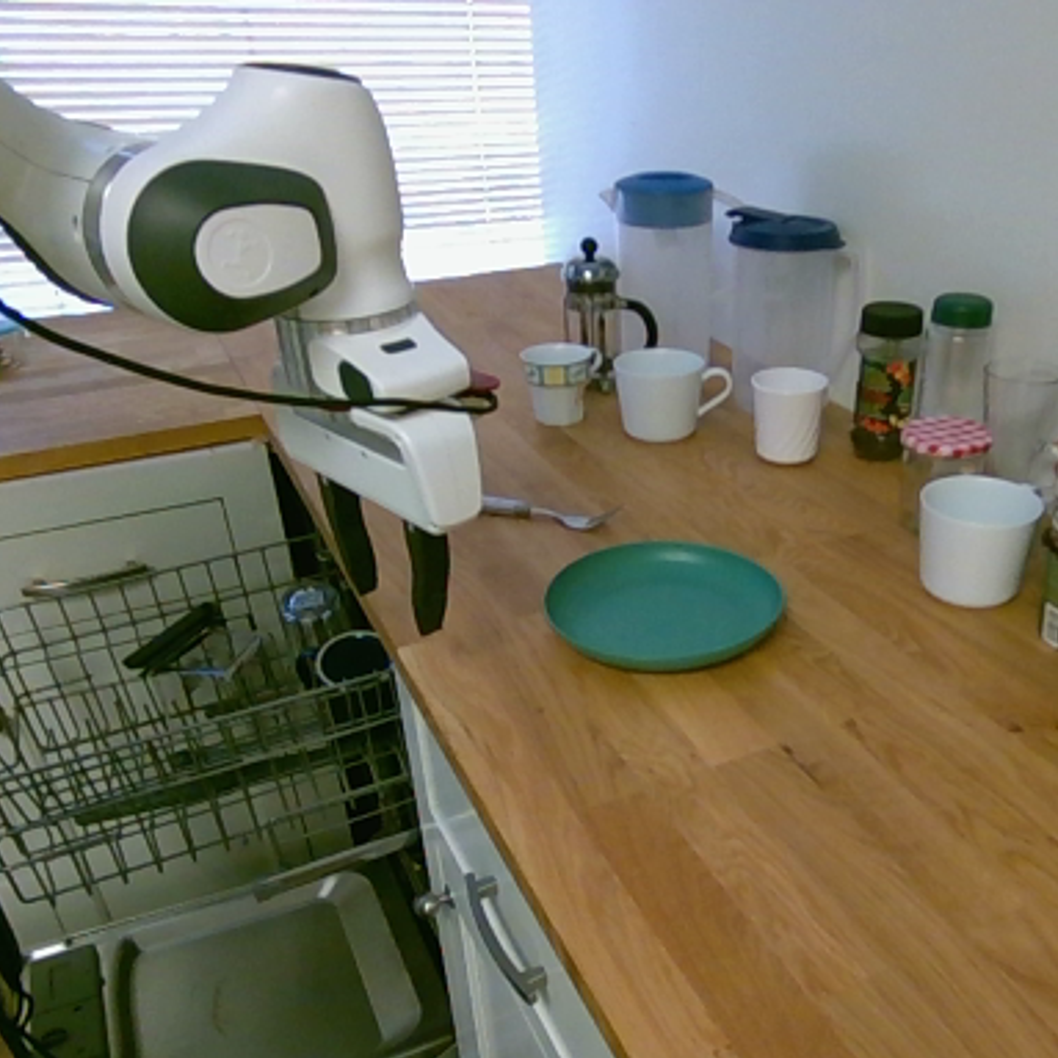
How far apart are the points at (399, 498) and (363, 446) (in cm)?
4.4
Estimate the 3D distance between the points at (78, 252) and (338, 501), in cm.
23.1
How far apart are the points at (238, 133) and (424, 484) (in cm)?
20.5
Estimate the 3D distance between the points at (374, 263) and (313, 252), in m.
0.052
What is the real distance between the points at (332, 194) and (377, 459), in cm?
15.8
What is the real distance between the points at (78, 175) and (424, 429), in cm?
21.6
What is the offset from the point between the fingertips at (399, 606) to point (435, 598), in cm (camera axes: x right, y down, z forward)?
3.7, -0.3, -4.5
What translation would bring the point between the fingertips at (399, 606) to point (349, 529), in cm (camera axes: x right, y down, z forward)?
-3.4, -5.6, -0.9
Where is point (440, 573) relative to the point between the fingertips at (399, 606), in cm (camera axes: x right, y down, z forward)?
4.3, -2.0, -5.4
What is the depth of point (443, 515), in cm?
65.8
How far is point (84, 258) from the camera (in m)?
0.570
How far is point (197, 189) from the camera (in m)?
0.531
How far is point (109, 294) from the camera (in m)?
0.584
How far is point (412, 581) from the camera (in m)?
0.728
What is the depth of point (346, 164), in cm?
59.3
